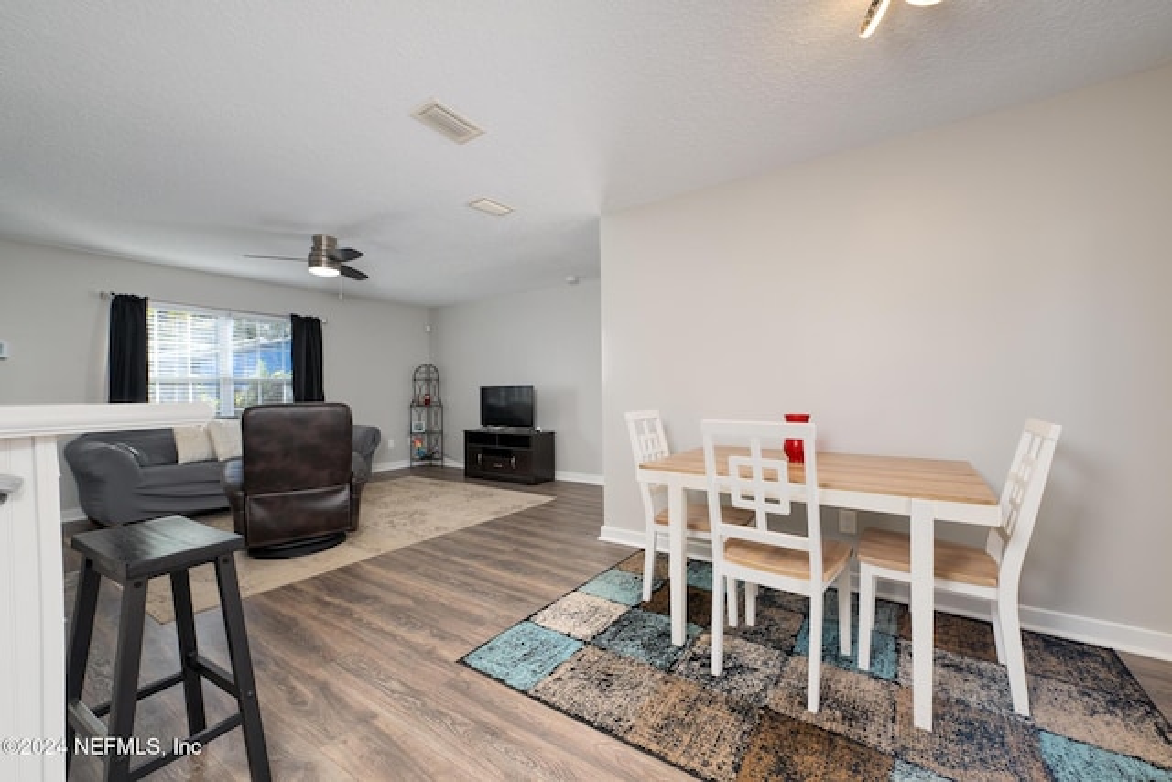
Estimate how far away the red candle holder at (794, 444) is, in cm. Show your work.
Edge pixels: (797, 412), (796, 464)
True size: about 25.1 cm
Apparent size = sqrt((797 - 796)^2 + (464 - 412)^2) = 52 px
Focal length: about 460 px
Depth = focal length * true size / apparent size = 460 * 25.1 / 52 = 222.0 cm
